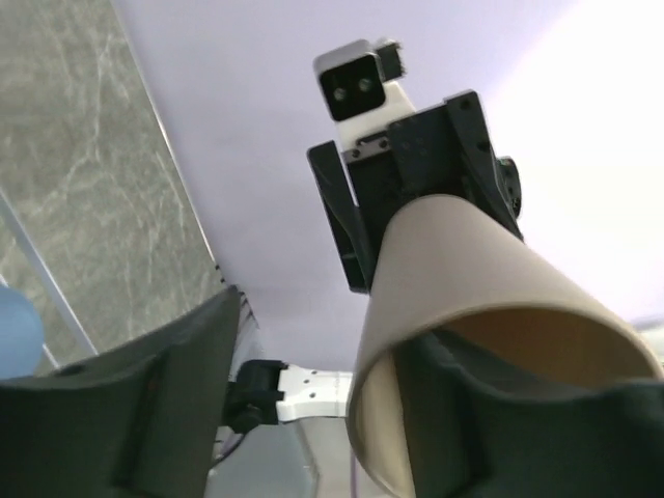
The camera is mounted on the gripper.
Input: Not the pixel distance, the real one: how far is point (297, 66) from point (577, 54) in inches?
Output: ~18.1 inches
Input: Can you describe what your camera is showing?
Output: A cup is held by its rim between dark, blurry gripper fingers, with black and white robot arm parts, a pale surface and a grey marbled area behind it.
Input: Would you say point (246, 293) sits under 26 inches away from the camera? Yes or no?
Output: no
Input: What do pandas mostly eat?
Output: Pandas mostly eat bamboo.
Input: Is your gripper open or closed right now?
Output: Partly open, around the cup's rim
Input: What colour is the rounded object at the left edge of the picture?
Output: Light blue
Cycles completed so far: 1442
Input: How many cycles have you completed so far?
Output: 1442 cycles
Input: Looking at this photo, is the beige cup at pixel (457, 259) or point (592, 66) farther from where the picture was taken?
Output: Probably point (592, 66).
